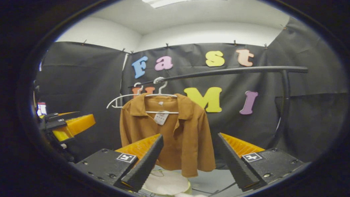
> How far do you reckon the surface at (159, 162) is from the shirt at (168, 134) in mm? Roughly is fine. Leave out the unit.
246
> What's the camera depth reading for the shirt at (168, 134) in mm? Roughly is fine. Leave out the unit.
446
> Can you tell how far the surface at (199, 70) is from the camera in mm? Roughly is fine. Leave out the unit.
911
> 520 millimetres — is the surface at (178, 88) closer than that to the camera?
no
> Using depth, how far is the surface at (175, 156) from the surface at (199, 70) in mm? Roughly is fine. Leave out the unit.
830
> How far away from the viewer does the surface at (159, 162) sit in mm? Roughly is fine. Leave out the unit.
467
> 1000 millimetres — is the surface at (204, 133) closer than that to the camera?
yes
